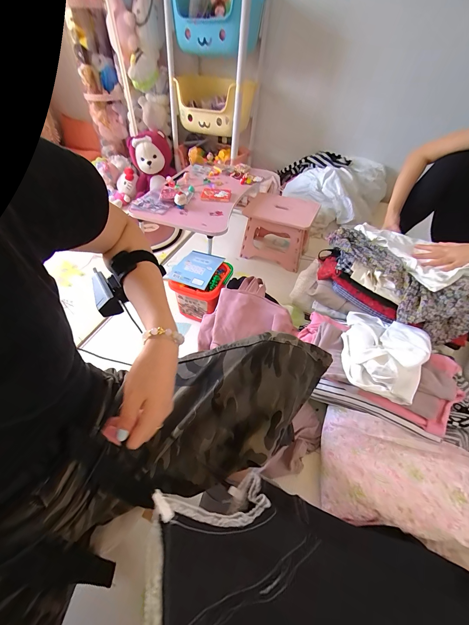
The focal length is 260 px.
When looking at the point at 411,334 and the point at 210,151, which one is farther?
the point at 210,151

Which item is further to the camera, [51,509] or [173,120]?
[173,120]

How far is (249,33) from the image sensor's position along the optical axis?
123.9cm

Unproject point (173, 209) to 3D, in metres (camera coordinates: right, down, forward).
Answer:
(-0.232, -0.380, 0.952)

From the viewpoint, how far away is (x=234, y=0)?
1.134 meters

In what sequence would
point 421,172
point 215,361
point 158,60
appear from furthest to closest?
point 158,60 → point 421,172 → point 215,361

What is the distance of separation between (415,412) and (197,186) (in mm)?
1048

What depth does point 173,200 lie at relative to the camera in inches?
37.62

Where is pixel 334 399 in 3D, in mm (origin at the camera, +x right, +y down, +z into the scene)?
(241, 214, 656)

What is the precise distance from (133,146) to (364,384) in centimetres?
155.8

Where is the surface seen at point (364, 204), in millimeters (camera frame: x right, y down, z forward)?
(643, -540, 1368)

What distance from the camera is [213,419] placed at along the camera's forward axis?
40.7 cm

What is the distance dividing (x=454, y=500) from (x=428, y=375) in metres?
0.240

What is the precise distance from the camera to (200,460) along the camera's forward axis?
42.1 cm

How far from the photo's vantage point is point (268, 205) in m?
1.153

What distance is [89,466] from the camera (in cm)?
31.3

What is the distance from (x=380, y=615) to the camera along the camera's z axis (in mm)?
401

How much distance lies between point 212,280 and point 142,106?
126.1 centimetres

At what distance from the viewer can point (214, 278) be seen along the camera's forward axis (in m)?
0.846

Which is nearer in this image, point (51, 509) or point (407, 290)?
point (51, 509)

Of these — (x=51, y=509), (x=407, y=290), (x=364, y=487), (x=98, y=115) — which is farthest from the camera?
(x=98, y=115)

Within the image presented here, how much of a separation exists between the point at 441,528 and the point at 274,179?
4.951 ft

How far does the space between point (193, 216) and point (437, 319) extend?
30.78 inches
